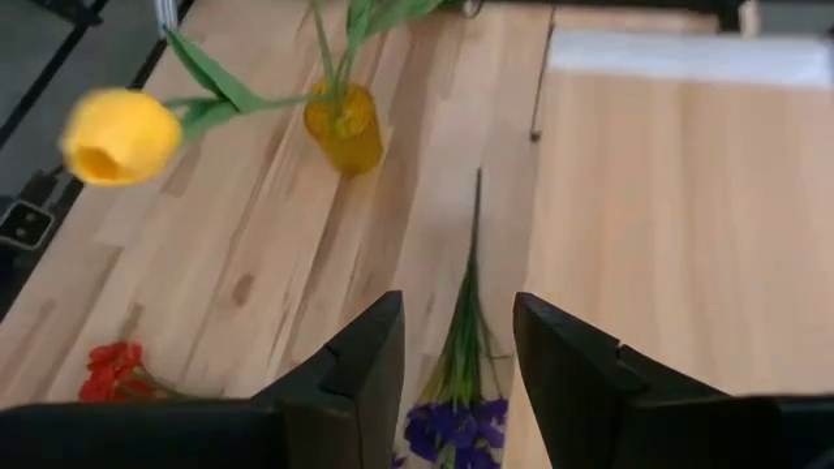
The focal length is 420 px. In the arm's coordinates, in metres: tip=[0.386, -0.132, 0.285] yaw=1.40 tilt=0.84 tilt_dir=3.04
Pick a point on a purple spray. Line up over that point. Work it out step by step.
Purple spray: at (455, 424)
Where the gripper would land: (466, 406)
Error right in the picture ≈ -0.009 m
Error up in the picture ≈ -0.014 m
Picture right, in the arm's axes = (cos(yaw), sin(yaw)) = (cos(1.40), sin(1.40)) = (0.170, 0.985)
Picture up, in the arm's axes = (-sin(yaw), cos(yaw)) = (-0.985, 0.170)
Move = error right × picture right + error up × picture up = -0.009 × (0.170, 0.985) + (-0.014) × (-0.985, 0.170) = (0.012, -0.011) m
Goal = tip + move = (0.386, -0.132) + (0.012, -0.011) = (0.398, -0.143) m
Length of the move = √(0.012² + (-0.011)²) = 0.016 m
Lined up before moving (within 0.02 m)? 0.016 < 0.02, so yes
